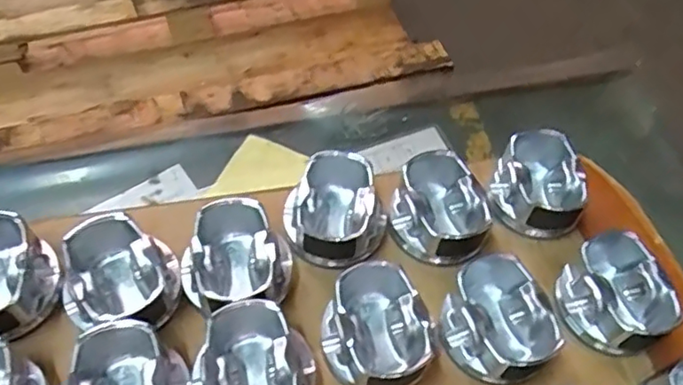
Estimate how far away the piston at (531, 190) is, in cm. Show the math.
Opposite edges: (539, 128), (539, 239)
Actual size: about 8.0 cm
Size in pixels = 239 - 128 = 111 px
Focal length: about 590 px
Distance = focal length * actual size / size in pixels = 590 * 8.0 / 111 = 42.5 cm
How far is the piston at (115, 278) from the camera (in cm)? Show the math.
Opposite edges: (65, 273), (180, 273)
Actual size: about 7.3 cm
Size in pixels = 180 - 65 = 115 px
Distance = focal length * actual size / size in pixels = 590 * 7.3 / 115 = 37.5 cm
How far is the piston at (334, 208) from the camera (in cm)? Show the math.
Opposite edges: (334, 150), (334, 268)
Actual size: about 8.2 cm
Size in pixels = 268 - 150 = 118 px
Distance = focal length * actual size / size in pixels = 590 * 8.2 / 118 = 41.0 cm
